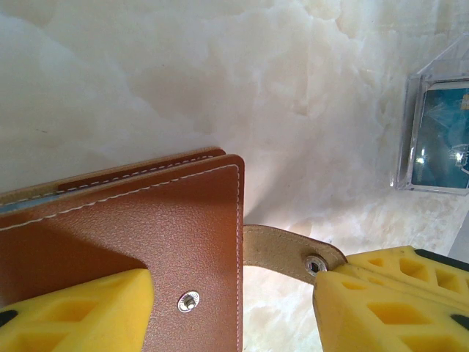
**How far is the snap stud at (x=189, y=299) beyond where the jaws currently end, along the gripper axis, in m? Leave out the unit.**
0.007

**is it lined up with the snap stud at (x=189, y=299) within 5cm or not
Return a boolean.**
true

